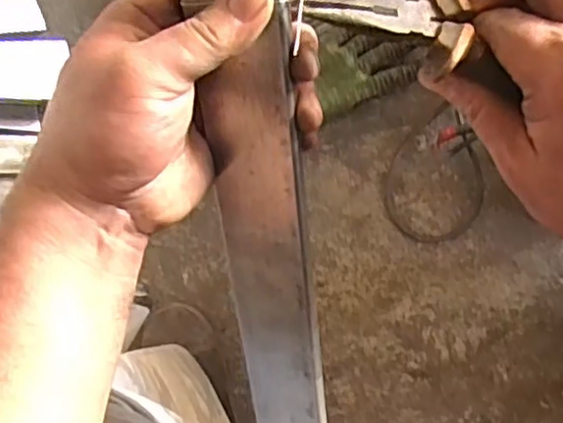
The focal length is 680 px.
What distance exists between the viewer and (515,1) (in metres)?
0.308

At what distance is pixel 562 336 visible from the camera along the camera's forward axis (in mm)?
798

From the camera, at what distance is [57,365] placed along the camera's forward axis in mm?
306

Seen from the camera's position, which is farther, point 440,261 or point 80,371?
point 440,261

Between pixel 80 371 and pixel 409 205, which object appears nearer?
pixel 80 371

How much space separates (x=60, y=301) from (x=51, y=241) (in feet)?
0.093

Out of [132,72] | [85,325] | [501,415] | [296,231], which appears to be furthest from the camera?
[501,415]

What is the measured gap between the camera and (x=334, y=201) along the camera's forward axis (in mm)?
840

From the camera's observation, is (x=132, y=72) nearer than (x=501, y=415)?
Yes

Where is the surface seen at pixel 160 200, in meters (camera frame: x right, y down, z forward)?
(-0.057, -0.005, 0.316)

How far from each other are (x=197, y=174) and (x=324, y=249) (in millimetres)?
515

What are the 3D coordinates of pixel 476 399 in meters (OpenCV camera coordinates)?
(0.232, 0.224, 0.805)

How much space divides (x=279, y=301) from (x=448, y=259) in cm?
47.4

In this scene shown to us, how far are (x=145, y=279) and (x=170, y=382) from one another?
19.5cm

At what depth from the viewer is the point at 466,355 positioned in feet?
2.652

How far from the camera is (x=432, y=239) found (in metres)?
0.824

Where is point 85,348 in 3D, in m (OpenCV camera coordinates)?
(-0.091, 0.064, 0.315)

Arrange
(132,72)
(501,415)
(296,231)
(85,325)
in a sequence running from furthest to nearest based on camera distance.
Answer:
1. (501,415)
2. (296,231)
3. (85,325)
4. (132,72)

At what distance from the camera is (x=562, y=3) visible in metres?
0.289

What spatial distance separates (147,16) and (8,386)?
6.83 inches

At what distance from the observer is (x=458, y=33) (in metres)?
0.301

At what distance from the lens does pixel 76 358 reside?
1.023 ft
